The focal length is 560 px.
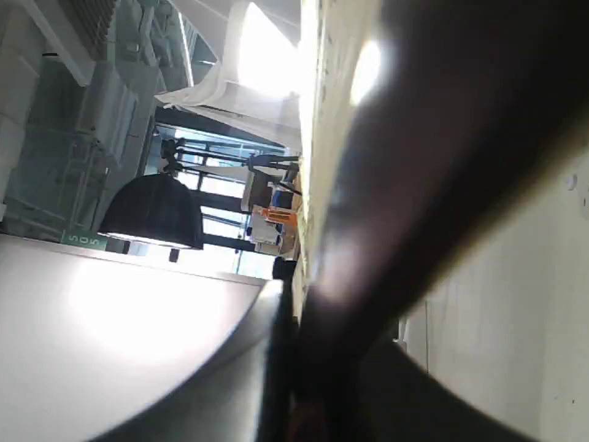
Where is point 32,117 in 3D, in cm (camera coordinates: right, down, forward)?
(-220.4, -87.5, 476.1)

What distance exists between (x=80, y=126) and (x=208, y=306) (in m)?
2.577

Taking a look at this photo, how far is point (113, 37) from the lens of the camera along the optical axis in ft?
19.367

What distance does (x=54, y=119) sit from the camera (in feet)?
16.772

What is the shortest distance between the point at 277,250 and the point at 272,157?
66.3 cm

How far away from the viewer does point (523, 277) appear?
0.663 meters

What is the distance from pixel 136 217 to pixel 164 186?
0.283 m

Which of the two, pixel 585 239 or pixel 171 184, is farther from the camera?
pixel 171 184

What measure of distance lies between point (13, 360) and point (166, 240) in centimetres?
144.5

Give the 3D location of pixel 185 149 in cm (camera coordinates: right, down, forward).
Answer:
(-85.1, -56.0, 436.9)

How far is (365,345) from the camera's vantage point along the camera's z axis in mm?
79

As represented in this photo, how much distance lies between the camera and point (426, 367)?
0.921 m

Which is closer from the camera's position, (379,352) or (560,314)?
(379,352)

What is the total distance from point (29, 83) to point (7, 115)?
1.323 feet

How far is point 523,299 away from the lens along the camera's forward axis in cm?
65.5

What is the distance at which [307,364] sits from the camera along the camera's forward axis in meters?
0.087

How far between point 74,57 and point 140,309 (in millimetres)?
2350

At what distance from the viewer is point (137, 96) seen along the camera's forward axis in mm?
5957

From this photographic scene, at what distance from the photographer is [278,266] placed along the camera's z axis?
3577mm

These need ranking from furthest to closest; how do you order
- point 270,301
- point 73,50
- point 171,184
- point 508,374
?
1. point 73,50
2. point 171,184
3. point 508,374
4. point 270,301

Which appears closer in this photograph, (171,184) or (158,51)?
(171,184)

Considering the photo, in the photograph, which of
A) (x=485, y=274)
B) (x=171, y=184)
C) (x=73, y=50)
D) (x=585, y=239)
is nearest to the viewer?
(x=585, y=239)

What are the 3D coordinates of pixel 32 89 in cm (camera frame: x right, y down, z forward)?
(-210.7, -105.8, 454.0)
